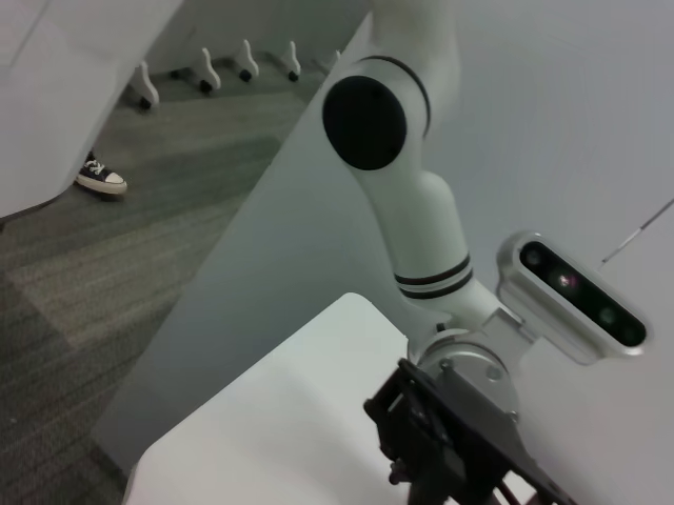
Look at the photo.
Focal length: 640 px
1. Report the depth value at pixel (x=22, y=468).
131 centimetres
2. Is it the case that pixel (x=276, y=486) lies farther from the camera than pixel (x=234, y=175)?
no
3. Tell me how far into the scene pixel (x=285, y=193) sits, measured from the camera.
96 centimetres
